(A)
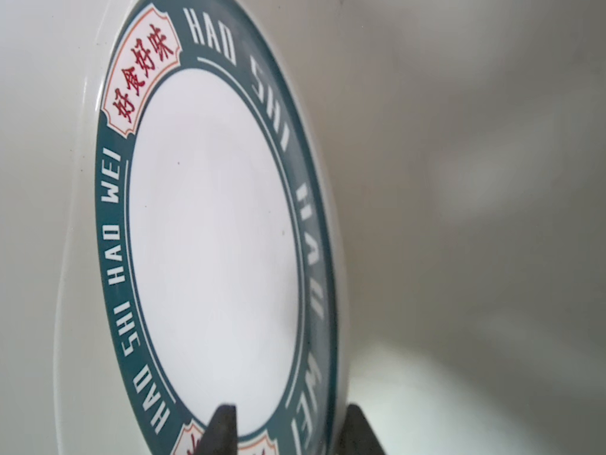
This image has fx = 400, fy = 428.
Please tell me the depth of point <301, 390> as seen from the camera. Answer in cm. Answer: The depth is 10.7 cm.
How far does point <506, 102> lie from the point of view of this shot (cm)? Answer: Estimated at 8.1 cm.
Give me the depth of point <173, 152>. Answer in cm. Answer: Somewhere near 15.3 cm.
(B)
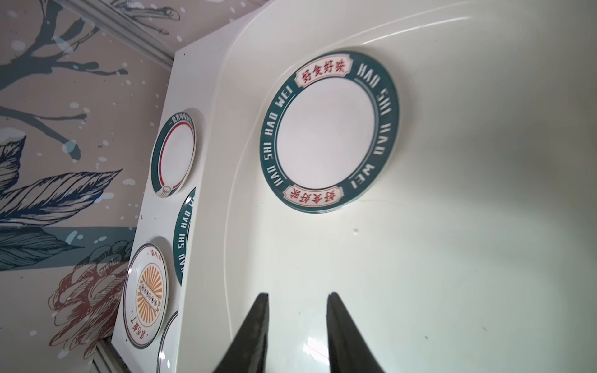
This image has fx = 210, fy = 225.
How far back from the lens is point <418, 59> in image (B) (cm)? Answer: Close to 21.9 cm.
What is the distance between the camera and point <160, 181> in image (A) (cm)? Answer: About 16.5 cm.
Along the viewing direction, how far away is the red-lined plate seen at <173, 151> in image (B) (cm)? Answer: Depth: 47.6 cm.
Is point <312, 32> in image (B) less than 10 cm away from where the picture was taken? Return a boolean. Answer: False
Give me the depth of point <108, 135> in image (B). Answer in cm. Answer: Point <108, 135> in image (B) sits about 52.2 cm away.
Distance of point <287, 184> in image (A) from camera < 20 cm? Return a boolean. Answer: True
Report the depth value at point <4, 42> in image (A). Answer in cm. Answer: Estimated at 18.9 cm.
